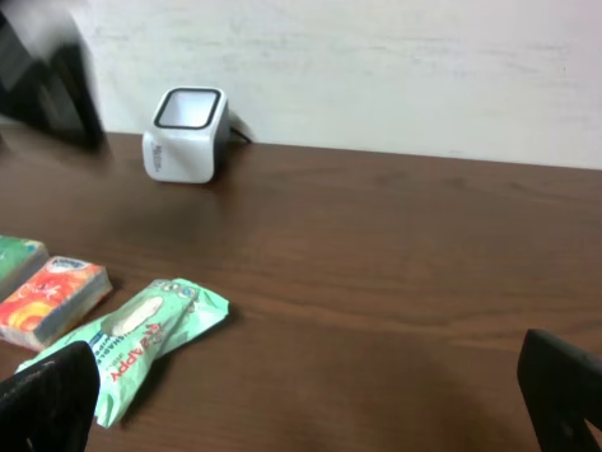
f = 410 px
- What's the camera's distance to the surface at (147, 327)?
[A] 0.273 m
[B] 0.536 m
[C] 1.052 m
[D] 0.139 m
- [A] 0.273 m
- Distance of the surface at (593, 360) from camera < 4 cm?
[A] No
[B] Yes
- [A] No
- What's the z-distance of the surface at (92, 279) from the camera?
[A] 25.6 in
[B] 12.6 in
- [B] 12.6 in
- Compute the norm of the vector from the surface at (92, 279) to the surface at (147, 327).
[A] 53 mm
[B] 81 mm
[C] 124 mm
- [B] 81 mm
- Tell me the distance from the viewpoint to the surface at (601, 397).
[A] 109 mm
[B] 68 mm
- [B] 68 mm
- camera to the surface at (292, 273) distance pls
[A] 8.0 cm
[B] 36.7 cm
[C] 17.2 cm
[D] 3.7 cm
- [B] 36.7 cm
